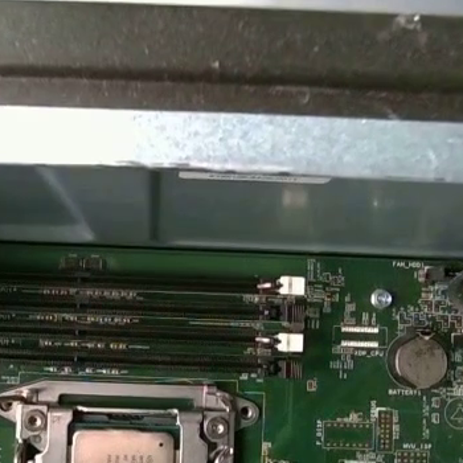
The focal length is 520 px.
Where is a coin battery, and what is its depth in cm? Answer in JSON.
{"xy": [420, 357], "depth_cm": 20.0}
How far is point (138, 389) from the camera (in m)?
0.20
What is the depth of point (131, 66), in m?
0.06
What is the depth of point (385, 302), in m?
0.20
